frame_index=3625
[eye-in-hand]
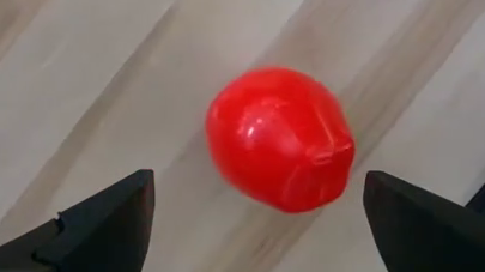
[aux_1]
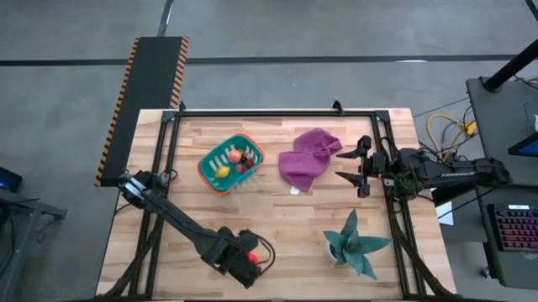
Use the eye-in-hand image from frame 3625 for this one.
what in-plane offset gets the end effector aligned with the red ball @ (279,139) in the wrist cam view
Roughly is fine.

Right 9 mm, up 1 mm

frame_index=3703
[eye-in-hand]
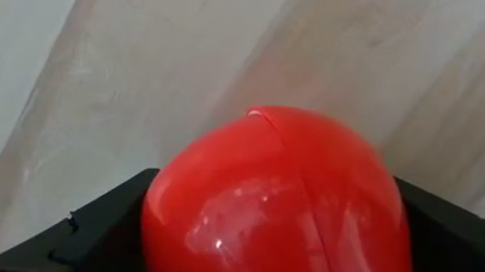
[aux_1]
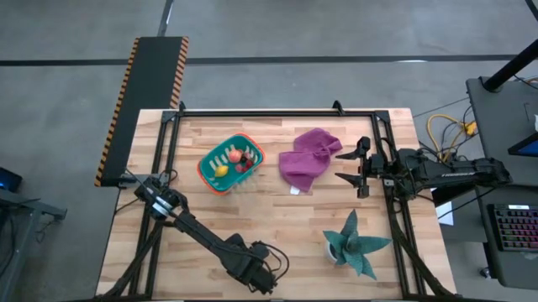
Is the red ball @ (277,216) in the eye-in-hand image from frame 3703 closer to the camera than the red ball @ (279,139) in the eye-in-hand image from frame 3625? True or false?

True

